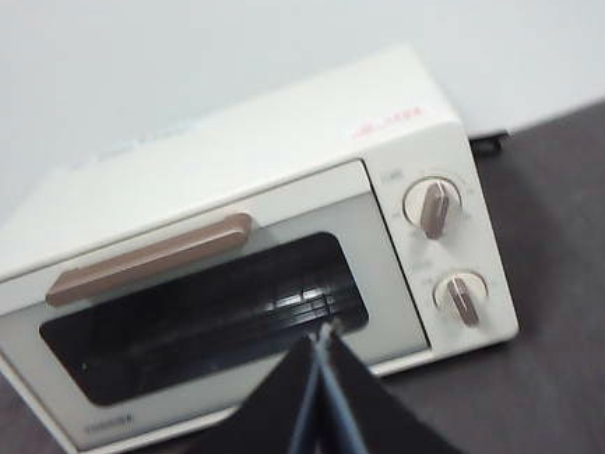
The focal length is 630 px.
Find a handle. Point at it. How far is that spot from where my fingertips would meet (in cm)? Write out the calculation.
Where the fingertips would meet: pixel (323, 348), depth ≈ 13.4 cm
Handle: pixel (87, 281), depth ≈ 38.8 cm
Ahead = object depth - fingertip depth = 38.8 - 13.4 = 25.4 cm
Right of the fingertips ≈ -14.5 cm
Down from the fingertips ≈ 0.8 cm
Straight-line distance = √(ahead² + right² + down²) = √(25.4² + (-14.5)² + 0.8²) = 29.3 cm
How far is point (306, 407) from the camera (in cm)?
10.2
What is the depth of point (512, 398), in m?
0.44
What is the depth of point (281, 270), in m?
0.42
